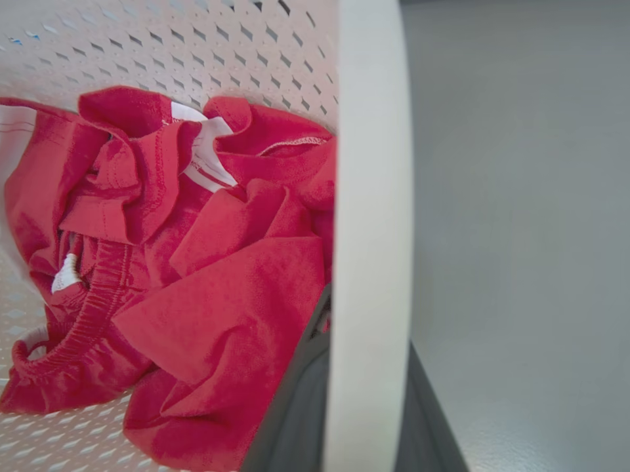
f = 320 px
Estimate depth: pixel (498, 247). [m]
~0.172 metres
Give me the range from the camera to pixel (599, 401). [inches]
~5.5 inches
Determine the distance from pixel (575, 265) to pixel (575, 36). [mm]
~130 millimetres
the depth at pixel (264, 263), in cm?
~15.2 centimetres
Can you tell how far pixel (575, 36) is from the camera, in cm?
~17.4 centimetres
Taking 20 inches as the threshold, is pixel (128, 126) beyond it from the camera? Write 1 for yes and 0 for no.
0
